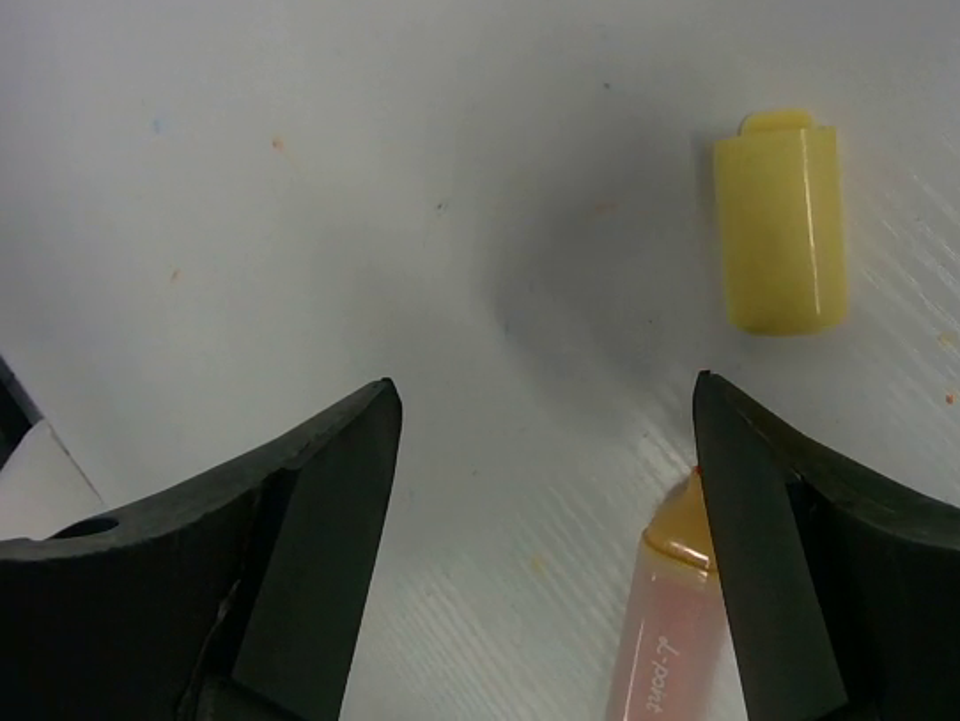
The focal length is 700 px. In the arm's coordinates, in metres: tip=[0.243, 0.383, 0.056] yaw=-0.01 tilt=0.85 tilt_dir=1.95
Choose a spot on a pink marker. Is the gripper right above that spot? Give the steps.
Pink marker: at (665, 651)
Spot straight below the gripper: (593, 367)
Gap right in the picture: about 0.020 m
Gap up in the picture: about -0.069 m
Picture right, in the arm's axes = (cos(yaw), sin(yaw)) = (cos(-0.01), sin(-0.01)) = (1.000, -0.010)
Picture up, in the arm's axes = (-sin(yaw), cos(yaw)) = (0.010, 1.000)
Move = gap right * picture right + gap up * picture up = 0.020 * (1.000, -0.010) + (-0.069) * (0.010, 1.000) = (0.019, -0.069) m
Goal = tip + move = (0.243, 0.383) + (0.019, -0.069) = (0.262, 0.314) m
Length of the move = sqrt(0.019^2 + (-0.069)^2) = 0.072 m
Lined up (within 0.02 m)? 0.072 >= 0.02, so no
